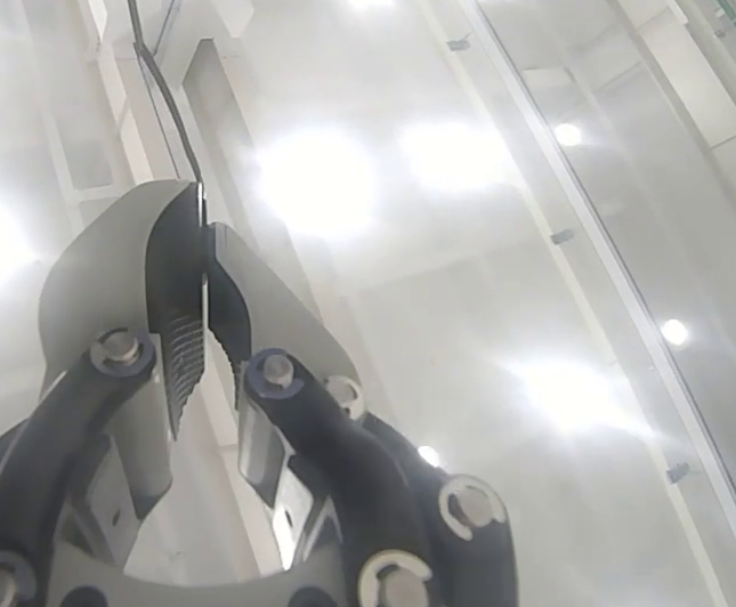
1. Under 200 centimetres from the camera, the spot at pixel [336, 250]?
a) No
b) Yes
a)
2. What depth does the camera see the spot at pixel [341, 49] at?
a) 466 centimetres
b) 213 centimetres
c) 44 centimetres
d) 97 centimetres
a)
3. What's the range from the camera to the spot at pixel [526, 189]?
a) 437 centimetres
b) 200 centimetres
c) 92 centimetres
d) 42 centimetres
a)
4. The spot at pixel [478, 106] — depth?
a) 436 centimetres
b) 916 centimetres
a)
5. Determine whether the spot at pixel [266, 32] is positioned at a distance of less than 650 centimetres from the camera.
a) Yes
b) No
a)
